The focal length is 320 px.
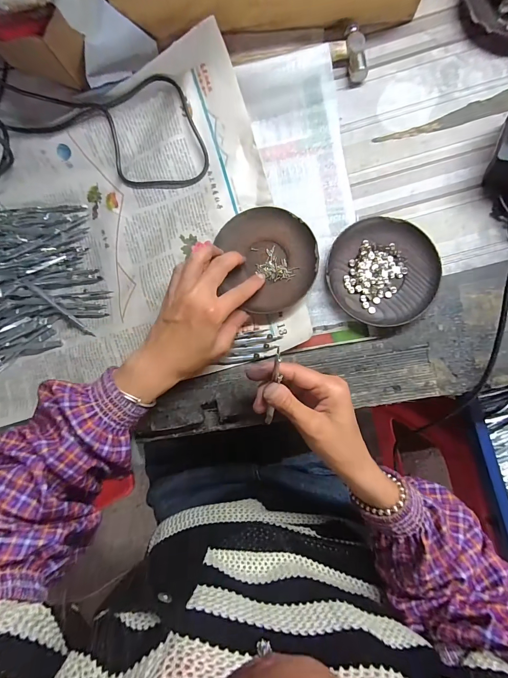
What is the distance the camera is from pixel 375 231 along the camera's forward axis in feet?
1.117

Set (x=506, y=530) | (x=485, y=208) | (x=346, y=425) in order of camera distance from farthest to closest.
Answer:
(x=506, y=530), (x=485, y=208), (x=346, y=425)

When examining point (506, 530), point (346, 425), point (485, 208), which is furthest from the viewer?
point (506, 530)

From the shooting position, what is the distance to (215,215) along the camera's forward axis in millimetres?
361

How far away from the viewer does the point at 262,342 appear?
358 mm

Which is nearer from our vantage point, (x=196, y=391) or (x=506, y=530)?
(x=196, y=391)

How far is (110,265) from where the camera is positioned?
377 millimetres

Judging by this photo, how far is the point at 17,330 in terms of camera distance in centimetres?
37.9

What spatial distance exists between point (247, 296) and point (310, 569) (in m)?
0.312

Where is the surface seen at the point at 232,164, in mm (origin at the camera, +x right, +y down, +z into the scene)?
(-25, -202, 357)

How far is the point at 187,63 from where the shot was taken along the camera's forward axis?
0.341 m

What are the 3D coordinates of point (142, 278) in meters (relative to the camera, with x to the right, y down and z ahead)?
(-0.132, -0.072, 0.371)

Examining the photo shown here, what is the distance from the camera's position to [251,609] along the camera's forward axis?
291mm

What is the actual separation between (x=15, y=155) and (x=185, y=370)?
0.341 metres

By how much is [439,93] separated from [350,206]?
0.162m

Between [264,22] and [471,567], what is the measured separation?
1.977 ft

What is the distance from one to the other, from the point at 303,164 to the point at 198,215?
0.447ft

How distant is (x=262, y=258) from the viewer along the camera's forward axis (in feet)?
1.169

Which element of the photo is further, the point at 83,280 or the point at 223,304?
the point at 83,280

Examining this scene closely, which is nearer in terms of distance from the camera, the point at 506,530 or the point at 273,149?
the point at 273,149

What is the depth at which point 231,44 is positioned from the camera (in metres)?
0.377

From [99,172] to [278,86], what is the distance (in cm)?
23.2

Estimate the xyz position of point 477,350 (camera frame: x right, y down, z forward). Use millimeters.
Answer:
(240, 11, 337)
